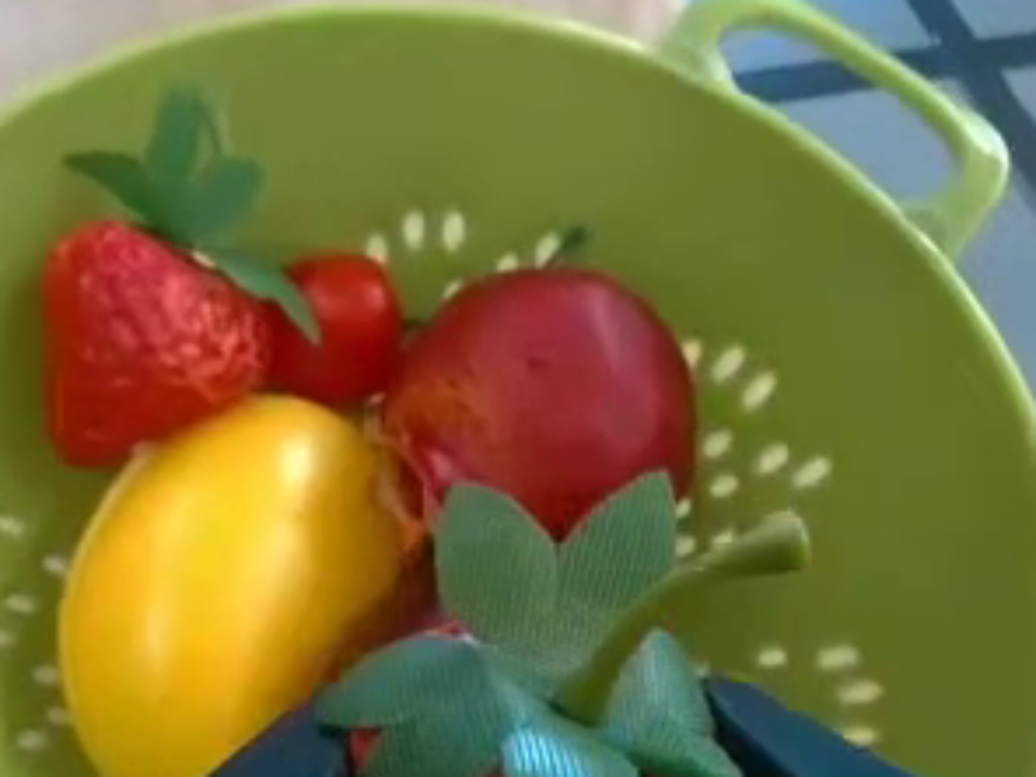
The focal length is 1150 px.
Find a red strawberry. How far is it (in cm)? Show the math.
Pixel: (159, 334)
Edges: (48, 344), (268, 337)
Apparent size = sqrt((268 - 48)**2 + (344 - 337)**2) = 220 px
True size ~ 2.9 cm
Depth = focal length * true size / apparent size = 1150 * 2.9 / 220 = 15.2 cm
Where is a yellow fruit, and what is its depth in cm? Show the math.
Pixel: (236, 551)
Edges: (67, 698), (377, 458)
Apparent size = sqrt((377 - 67)**2 + (698 - 458)**2) = 392 px
True size ~ 5.3 cm
Depth = focal length * true size / apparent size = 1150 * 5.3 / 392 = 15.5 cm
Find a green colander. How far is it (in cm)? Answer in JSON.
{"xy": [456, 131], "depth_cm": 17.0}
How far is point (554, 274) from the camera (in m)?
0.159
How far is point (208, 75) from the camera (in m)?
0.157
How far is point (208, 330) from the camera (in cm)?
15.1
